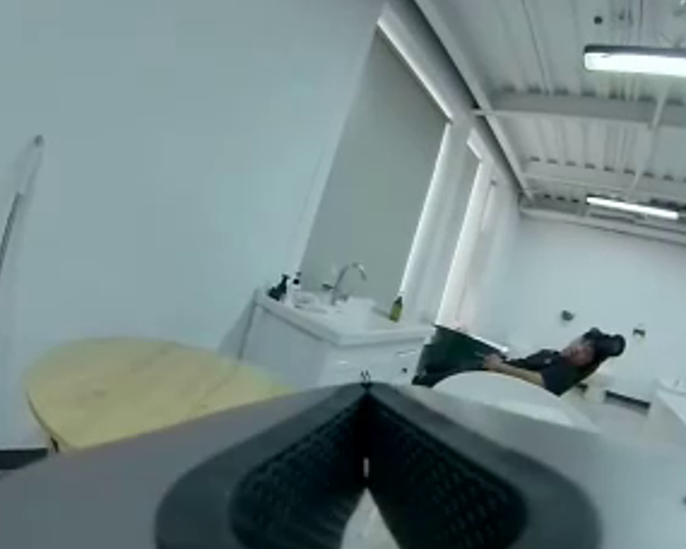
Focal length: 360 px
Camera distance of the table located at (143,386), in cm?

67.6

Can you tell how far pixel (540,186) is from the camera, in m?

3.999

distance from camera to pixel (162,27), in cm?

92.2

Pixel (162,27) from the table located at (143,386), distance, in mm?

1030

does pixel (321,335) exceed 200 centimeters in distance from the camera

nope

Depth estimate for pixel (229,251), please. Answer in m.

1.393

